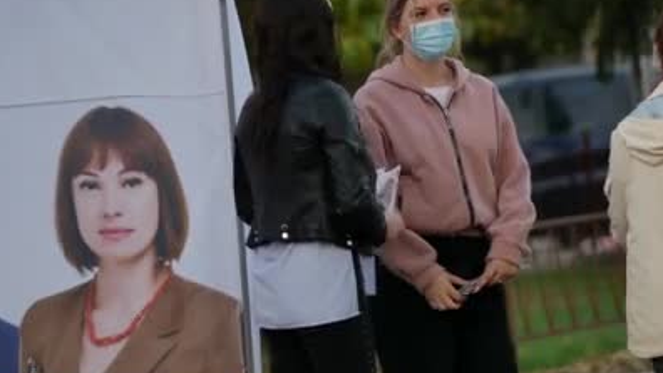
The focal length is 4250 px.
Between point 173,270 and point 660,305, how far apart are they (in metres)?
1.58

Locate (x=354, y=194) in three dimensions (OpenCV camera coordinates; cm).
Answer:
(6, 2, 1211)

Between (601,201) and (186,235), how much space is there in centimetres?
3564

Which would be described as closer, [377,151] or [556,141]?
[377,151]

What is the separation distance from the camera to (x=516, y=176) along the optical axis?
13.2 m

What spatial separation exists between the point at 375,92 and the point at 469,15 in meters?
48.2

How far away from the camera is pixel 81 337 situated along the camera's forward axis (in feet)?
43.5

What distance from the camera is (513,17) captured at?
1730 inches

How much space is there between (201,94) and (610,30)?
904 inches

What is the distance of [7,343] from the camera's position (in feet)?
44.1

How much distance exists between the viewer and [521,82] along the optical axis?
2077 inches

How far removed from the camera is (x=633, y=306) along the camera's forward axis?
1268 cm

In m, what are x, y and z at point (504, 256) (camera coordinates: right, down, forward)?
(0.52, 0.21, 12.85)

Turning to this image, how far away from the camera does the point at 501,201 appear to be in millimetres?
13120

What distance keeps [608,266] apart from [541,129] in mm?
26506

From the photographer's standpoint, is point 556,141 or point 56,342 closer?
point 56,342

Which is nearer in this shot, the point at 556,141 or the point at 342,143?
the point at 342,143

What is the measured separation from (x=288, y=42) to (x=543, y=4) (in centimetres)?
2392

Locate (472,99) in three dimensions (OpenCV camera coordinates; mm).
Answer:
(439, -270, 13190)

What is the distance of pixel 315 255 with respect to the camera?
12.3 m

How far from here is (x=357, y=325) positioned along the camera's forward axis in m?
12.3
